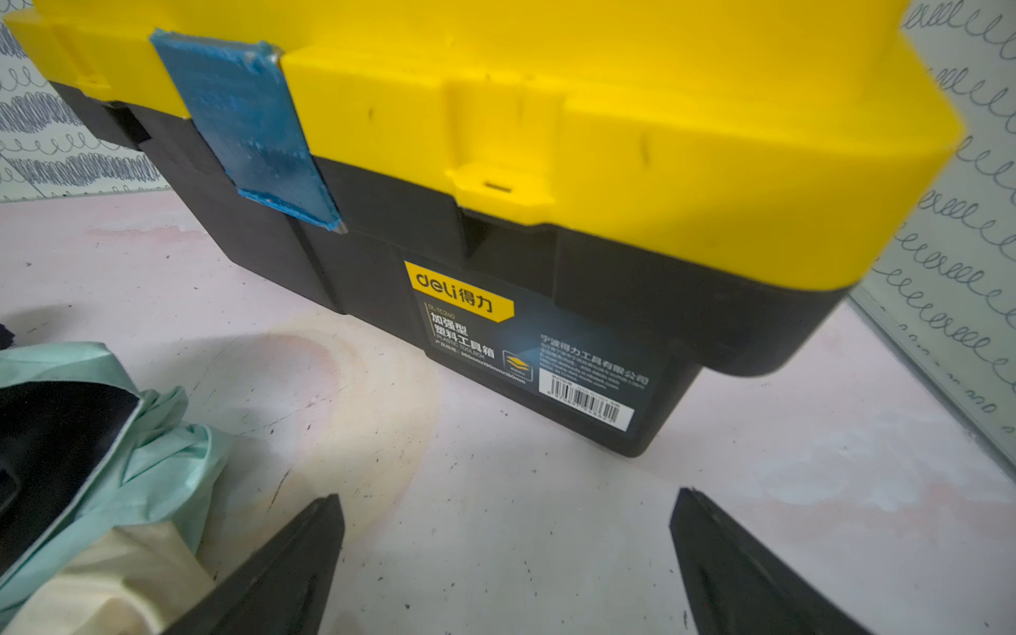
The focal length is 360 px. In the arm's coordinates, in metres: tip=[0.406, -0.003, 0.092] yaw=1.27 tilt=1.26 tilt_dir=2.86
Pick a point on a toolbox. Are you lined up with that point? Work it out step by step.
Toolbox: at (495, 137)
Spot straight below the gripper: (511, 580)
Error right in the picture ≈ 0.000 m
Error up in the picture ≈ 0.052 m
Picture right, in the arm's axes = (cos(yaw), sin(yaw)) = (cos(1.27), sin(1.27)) = (0.296, 0.955)
Picture up, in the arm's axes = (-sin(yaw), cos(yaw)) = (-0.955, 0.296)
Move = error right × picture right + error up × picture up = 0.000 × (0.296, 0.955) + 0.052 × (-0.955, 0.296) = (-0.050, 0.015) m
Target = tip + move = (0.406, -0.003) + (-0.050, 0.015) = (0.356, 0.012) m
Distance to move = √((-0.050)² + 0.015²) = 0.052 m
Lined up (within 0.02 m)? 0.052 ≥ 0.02, so no
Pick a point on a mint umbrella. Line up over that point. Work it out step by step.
Mint umbrella: at (165, 456)
Spot straight below the gripper: (511, 580)
Error right in the picture ≈ -0.140 m
Error up in the picture ≈ 0.030 m
Picture right, in the arm's axes = (cos(yaw), sin(yaw)) = (cos(1.27), sin(1.27)) = (0.296, 0.955)
Picture up, in the arm's axes = (-sin(yaw), cos(yaw)) = (-0.955, 0.296)
Move = error right × picture right + error up × picture up = -0.140 × (0.296, 0.955) + 0.030 × (-0.955, 0.296) = (-0.070, -0.125) m
Target = tip + move = (0.406, -0.003) + (-0.070, -0.125) = (0.336, -0.128) m
Distance to move = √((-0.070)² + (-0.125)²) = 0.143 m
Lined up to begin with (within 0.02 m)? 0.143 ≥ 0.02, so no
